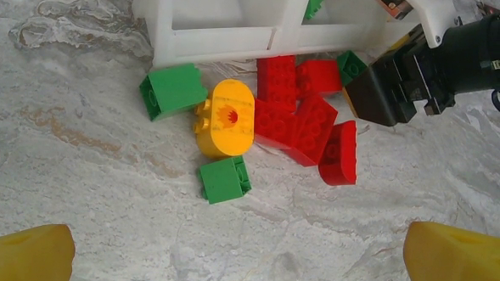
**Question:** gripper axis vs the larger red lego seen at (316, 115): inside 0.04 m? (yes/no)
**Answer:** no

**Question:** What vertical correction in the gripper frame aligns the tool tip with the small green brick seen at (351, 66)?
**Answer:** down: 0.030 m

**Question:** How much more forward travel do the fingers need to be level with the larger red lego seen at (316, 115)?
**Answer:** 0.223 m

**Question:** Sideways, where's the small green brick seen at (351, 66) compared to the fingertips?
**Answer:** right: 0.121 m

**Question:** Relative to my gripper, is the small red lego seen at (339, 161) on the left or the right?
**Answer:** right

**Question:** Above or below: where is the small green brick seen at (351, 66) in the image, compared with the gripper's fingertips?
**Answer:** above

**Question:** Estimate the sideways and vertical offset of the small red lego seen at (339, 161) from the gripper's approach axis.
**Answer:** right: 0.097 m; down: 0.100 m

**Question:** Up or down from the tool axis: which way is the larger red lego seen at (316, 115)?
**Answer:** down

